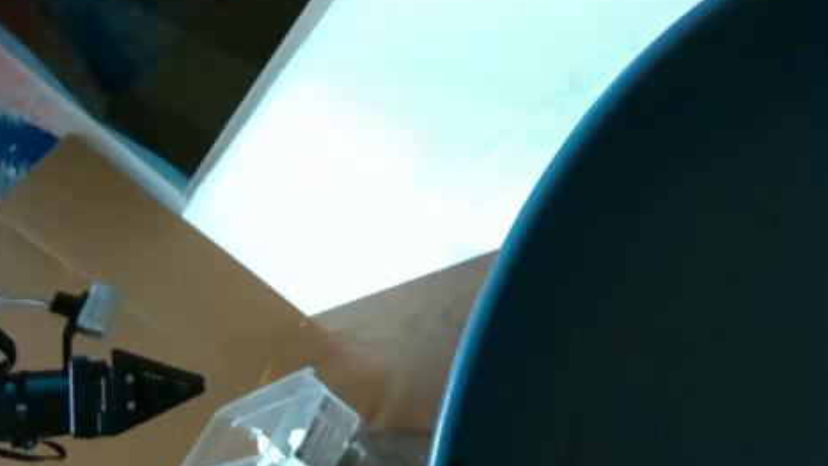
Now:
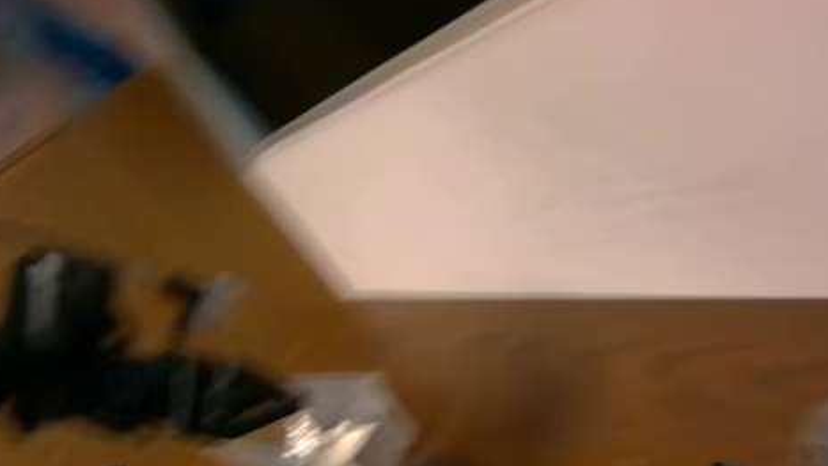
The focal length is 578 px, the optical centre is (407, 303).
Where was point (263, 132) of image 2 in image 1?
[181, 178]
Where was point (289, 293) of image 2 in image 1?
[247, 326]
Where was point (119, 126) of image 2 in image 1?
[44, 201]
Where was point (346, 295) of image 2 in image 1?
[308, 313]
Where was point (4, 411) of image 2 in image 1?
out of view
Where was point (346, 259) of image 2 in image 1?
[292, 281]
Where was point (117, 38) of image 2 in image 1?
[26, 120]
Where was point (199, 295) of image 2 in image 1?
[79, 302]
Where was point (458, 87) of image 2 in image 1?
[316, 76]
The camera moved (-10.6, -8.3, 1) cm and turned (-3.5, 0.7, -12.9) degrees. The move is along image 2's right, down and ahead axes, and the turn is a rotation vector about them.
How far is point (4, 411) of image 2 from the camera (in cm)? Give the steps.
In image 1: out of view, so can't triangulate
Estimated depth ≈ 40.6 cm
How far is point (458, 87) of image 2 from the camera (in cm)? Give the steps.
In image 1: (316, 76)
Lens distortion: small
Without the rotation = (316, 76) rotated by (3.5, -0.7, 12.9) degrees = (365, 18)
Parallax in x = 365 - 458 = -93 px
Pixels from centre = 365 - 407 = -42 px
Depth = (focal length * move right - pixels from centre * move ahead) / parallax = (578 * (-10.6) - (-42) * 1) / (-93) = (-6126.8 - (-42)) / (-93) = -6084.8 / (-93) = 65.4 cm
